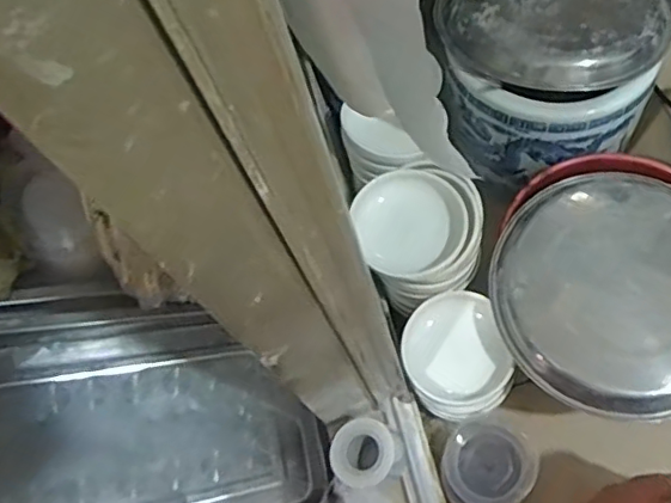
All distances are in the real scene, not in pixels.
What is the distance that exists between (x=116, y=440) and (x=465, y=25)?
0.436 m

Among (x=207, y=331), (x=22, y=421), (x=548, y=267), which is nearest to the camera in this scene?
(x=548, y=267)

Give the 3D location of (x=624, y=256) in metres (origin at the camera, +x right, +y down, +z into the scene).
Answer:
(0.231, 0.004, 0.508)

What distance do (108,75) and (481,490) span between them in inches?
18.35

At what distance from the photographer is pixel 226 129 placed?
197mm

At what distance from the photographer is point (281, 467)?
0.604 metres

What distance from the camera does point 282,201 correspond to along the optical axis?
24.7 centimetres

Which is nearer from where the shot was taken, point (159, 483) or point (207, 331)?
point (159, 483)

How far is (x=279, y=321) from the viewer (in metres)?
0.347

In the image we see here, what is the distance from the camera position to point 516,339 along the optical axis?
50.9 centimetres

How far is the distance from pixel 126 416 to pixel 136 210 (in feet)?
1.292

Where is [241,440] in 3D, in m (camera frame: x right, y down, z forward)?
(-0.073, 0.158, 0.601)

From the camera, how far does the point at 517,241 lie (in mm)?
533

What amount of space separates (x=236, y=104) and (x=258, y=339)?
0.610 feet

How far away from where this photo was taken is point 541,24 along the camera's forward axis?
52.8cm

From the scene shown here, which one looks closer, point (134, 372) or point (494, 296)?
point (494, 296)

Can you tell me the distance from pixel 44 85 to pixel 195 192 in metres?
0.064

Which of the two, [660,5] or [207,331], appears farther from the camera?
[207,331]

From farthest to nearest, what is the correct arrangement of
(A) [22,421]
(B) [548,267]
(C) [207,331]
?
(C) [207,331] → (A) [22,421] → (B) [548,267]

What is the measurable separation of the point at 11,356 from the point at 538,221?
0.424 metres

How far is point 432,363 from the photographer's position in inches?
21.45

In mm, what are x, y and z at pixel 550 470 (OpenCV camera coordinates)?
(185, 185, 561)

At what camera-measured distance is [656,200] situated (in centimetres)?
51.5
